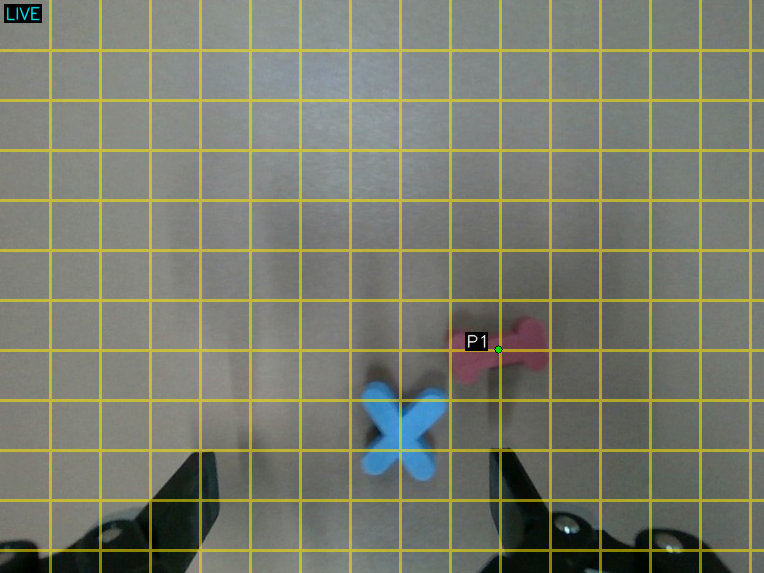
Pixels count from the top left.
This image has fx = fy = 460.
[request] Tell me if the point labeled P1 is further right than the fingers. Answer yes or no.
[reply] yes
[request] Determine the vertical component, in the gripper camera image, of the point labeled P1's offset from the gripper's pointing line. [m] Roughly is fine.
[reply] 0.04 metres up
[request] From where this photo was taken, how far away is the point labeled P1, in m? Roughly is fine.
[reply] 0.15 metres
